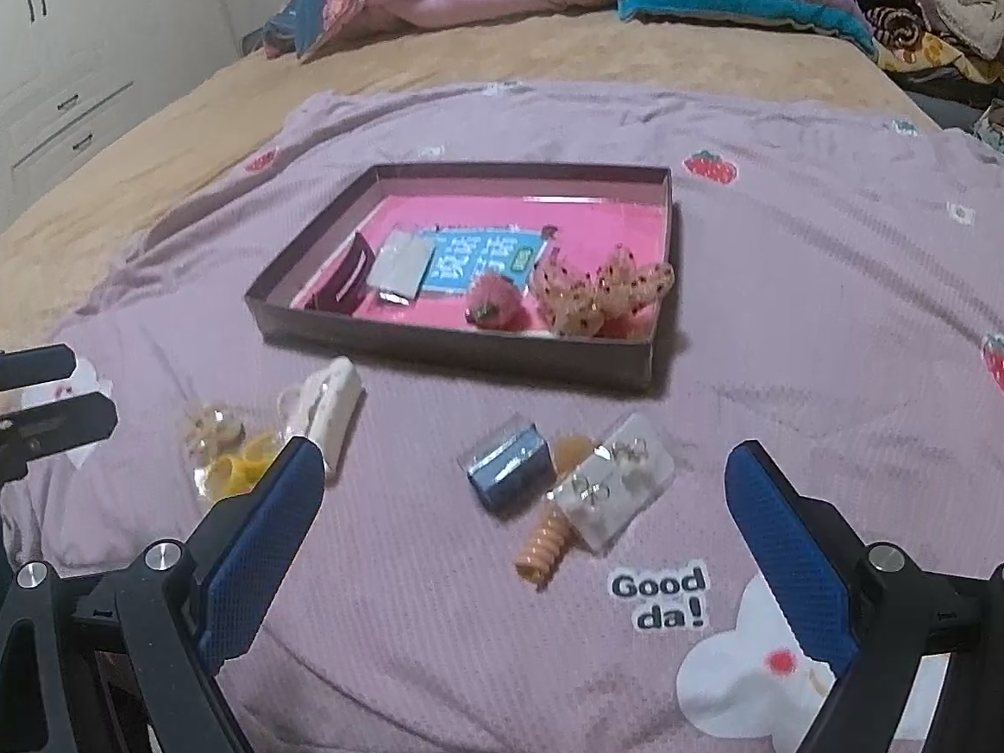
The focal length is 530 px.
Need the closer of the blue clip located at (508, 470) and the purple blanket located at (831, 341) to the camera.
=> Pretty sure it's the blue clip.
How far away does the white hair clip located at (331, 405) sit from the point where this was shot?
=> It's 29.8 centimeters away.
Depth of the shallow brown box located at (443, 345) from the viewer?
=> Its depth is about 32.8 centimeters.
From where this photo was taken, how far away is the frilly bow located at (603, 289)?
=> It's about 33.1 centimeters away.
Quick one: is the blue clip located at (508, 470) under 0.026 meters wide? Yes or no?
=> no
